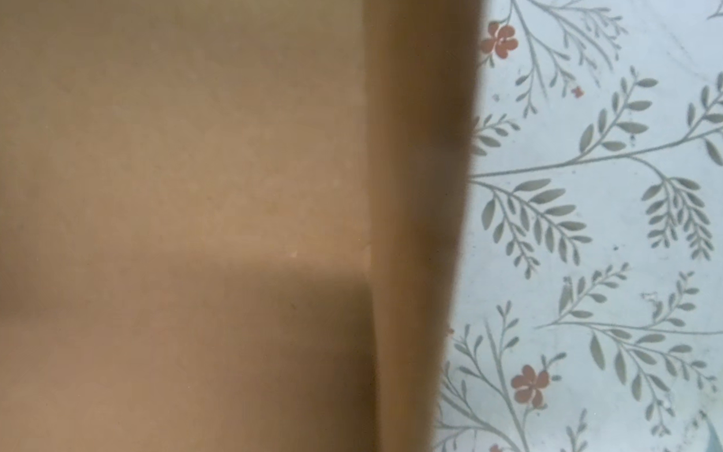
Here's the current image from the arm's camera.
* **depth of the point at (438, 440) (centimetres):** 12.2
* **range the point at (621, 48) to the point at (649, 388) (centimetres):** 11.4
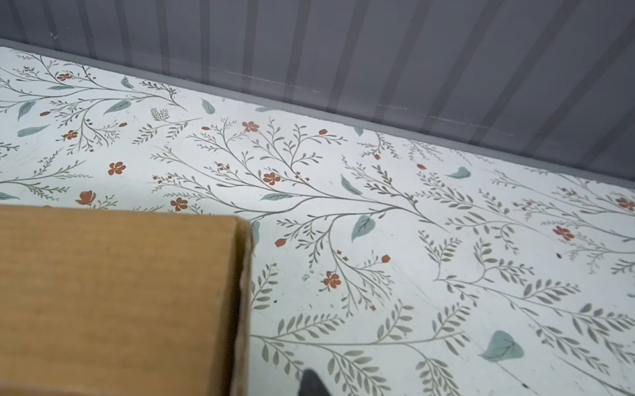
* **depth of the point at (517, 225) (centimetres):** 35.6
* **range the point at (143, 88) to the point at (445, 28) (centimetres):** 32.8
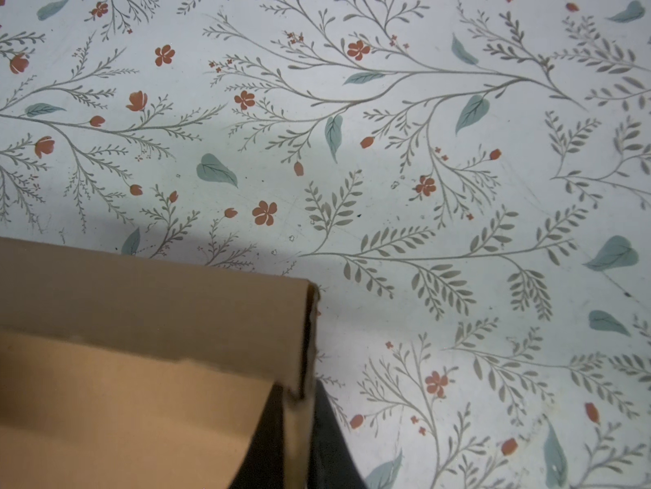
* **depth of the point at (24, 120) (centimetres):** 18.2
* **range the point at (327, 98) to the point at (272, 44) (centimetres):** 6.0
